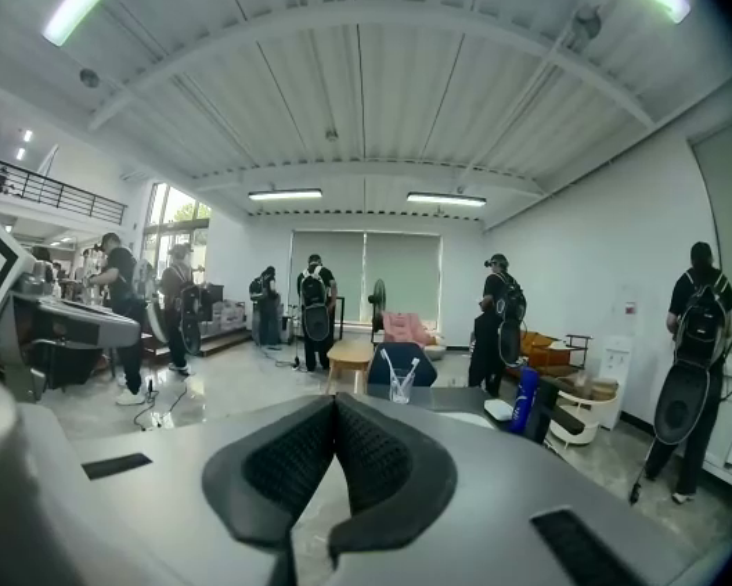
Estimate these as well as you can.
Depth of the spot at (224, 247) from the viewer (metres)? 4.536
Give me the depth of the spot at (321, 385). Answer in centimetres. 233.8
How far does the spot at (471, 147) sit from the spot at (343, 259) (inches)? 127.5
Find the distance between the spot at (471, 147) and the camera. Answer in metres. 2.107
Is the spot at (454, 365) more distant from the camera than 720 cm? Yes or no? No.
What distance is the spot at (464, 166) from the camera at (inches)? 99.2
